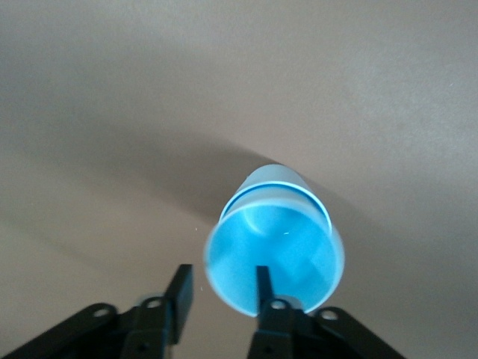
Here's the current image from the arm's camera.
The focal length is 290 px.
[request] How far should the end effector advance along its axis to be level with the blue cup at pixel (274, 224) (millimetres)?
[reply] I'd say 113 mm.
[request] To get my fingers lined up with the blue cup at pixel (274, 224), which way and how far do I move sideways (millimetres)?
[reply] It's 42 mm right.
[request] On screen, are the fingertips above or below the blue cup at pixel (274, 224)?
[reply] The fingertips appear below the blue cup at pixel (274, 224) in the picture.
